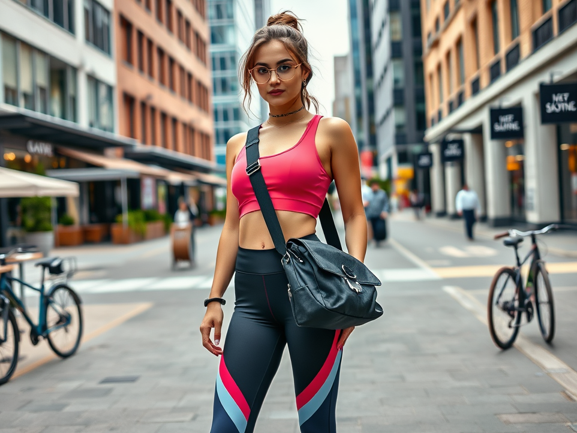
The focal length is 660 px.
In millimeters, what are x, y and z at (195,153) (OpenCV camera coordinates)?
(-6753, -4536, 47442)

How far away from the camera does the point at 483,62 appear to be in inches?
1032

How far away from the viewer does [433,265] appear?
13.0m

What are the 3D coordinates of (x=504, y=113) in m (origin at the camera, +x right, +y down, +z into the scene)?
(6.71, -3.20, 20.47)

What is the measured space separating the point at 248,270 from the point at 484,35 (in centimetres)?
2542

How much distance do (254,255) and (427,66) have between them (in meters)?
40.2

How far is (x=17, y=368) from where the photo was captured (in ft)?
19.3

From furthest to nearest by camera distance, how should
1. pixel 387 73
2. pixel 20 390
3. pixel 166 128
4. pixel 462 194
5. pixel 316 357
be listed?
pixel 387 73 → pixel 166 128 → pixel 462 194 → pixel 20 390 → pixel 316 357

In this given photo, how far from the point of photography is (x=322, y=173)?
7.37 feet

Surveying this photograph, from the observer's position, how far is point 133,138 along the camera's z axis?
3265 centimetres

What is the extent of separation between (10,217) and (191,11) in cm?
2937

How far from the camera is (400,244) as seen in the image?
18.8m

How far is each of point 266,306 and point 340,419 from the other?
2101 mm

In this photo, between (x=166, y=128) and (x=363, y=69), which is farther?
(x=363, y=69)

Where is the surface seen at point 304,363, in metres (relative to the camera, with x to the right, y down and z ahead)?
(0.06, 0.49, 2.21)

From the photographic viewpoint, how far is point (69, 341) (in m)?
6.38

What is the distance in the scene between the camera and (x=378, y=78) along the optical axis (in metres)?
64.8

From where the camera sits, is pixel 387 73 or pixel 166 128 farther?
pixel 387 73

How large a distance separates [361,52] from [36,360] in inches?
2913

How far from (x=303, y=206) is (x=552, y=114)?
49.8 ft

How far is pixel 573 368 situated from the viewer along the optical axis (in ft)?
16.5

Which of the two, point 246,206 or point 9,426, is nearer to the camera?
point 246,206

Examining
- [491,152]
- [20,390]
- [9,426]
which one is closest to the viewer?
[9,426]
